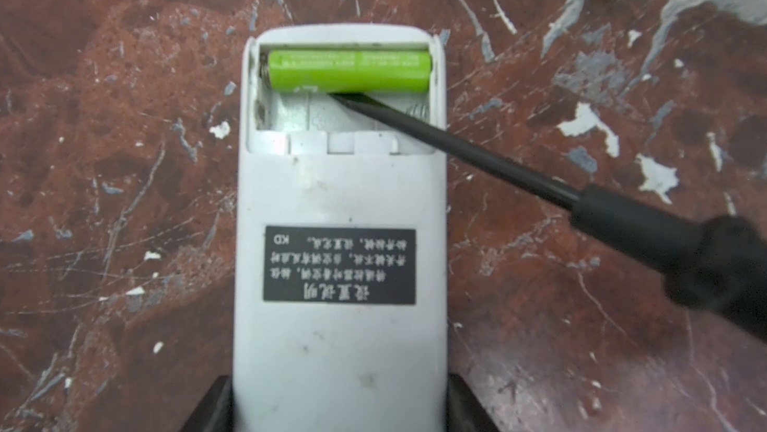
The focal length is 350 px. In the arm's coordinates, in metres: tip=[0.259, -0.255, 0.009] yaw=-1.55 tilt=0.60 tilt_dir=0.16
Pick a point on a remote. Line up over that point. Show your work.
Remote: at (339, 350)
Going straight down, the gripper lands at: (342, 404)
Offset right in the image: about 0.000 m
Offset up in the image: about 0.016 m
Image right, in the arm's axes = (cos(yaw), sin(yaw)) = (cos(-1.55), sin(-1.55)) = (0.021, -1.000)
Image up, in the arm's axes = (-sin(yaw), cos(yaw)) = (1.000, 0.021)
Move = offset right * image right + offset up * image up = 0.000 * (0.021, -1.000) + 0.016 * (1.000, 0.021) = (0.016, 0.000) m
Target = tip + move = (0.259, -0.255) + (0.016, 0.000) = (0.275, -0.255) m
Distance to move = sqrt(0.016^2 + 0.000^2) = 0.016 m
Lined up before the move (within 0.02 m)? 0.016 < 0.02, so yes
